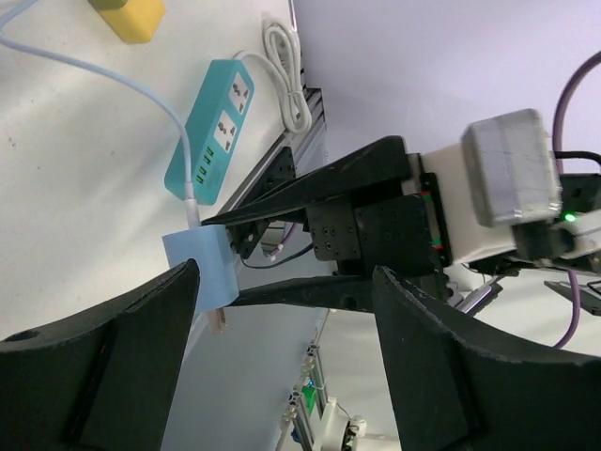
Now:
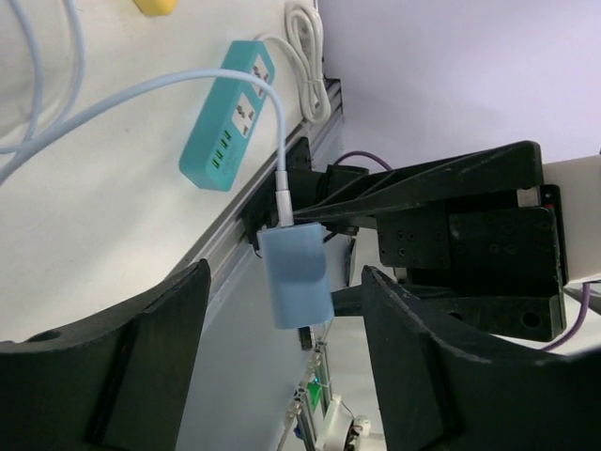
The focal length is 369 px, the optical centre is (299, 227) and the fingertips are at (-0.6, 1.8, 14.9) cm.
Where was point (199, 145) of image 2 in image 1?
[183, 162]
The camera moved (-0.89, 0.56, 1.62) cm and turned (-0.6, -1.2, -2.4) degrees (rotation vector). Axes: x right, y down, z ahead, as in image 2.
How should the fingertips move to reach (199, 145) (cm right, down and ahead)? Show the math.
Match in image 1: (183, 162)
Lens distortion: small
With the camera's turn undone = (183, 162) rotated by (0.6, 1.2, 2.4) degrees = (194, 154)
Shift in y = 154 - 145 = 9 px, too small to triangulate
Estimated depth ~ 33.9 cm
Right of the camera = (x - centre x) * depth / focal length = (199 - 299) * 33.9 / 369 = -9.2 cm
Down from the camera = (y - centre y) * depth / focal length = (145 - 227) * 33.9 / 369 = -7.5 cm
From the fingertips = (right, down, depth) - fingertips = (-9.2, -7.5, 33.9) - (-0.6, 1.8, 14.9) = (-8.6, -9.3, 19.0) cm
Would closing now pinch that exact spot? no
